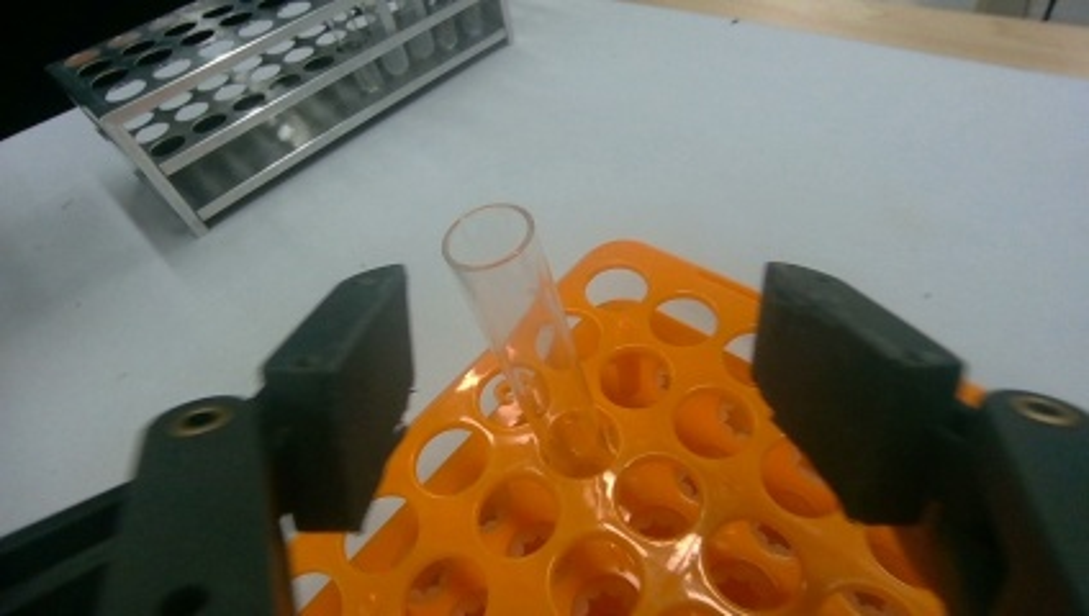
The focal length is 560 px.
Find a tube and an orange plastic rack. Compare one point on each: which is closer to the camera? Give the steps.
Tube: at (494, 252), depth ~ 9.2 cm
Orange plastic rack: at (705, 532), depth ~ 11.7 cm
Comparison: 9.2 < 11.7
Closer to the camera: tube
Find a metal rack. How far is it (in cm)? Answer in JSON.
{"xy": [232, 85], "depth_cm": 29.3}
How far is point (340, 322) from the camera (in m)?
0.082
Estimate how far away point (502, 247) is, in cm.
9.2
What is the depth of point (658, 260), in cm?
16.8
